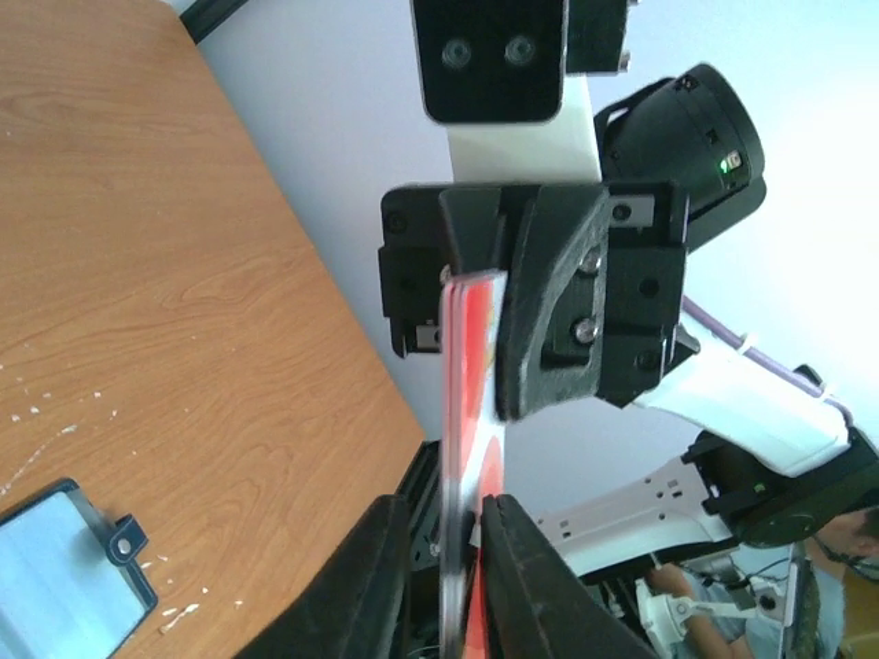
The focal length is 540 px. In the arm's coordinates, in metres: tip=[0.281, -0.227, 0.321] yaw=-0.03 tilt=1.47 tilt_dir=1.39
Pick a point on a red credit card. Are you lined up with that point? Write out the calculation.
Red credit card: pixel (471, 449)
Where the gripper would land if lowered vertically: (442, 527)
Offset right in the picture ≈ -0.013 m, ignoring height (the point only appears right of the landing spot because of the viewpoint)
Offset up in the picture ≈ 0.001 m
Picture right, in the arm's axes = (cos(yaw), sin(yaw)) = (cos(-0.03), sin(-0.03)) = (1.000, -0.030)
Picture up, in the arm's axes = (-sin(yaw), cos(yaw)) = (0.030, 1.000)
Move = offset right × picture right + offset up × picture up = -0.013 × (1.000, -0.030) + 0.001 × (0.030, 1.000) = (-0.013, 0.001) m
Goal = tip + move = (0.281, -0.227) + (-0.013, 0.001) = (0.268, -0.226) m
Distance to move = √((-0.013)² + 0.001²) = 0.013 m
Lined up (within 0.02 m)? 0.013 < 0.02, so yes
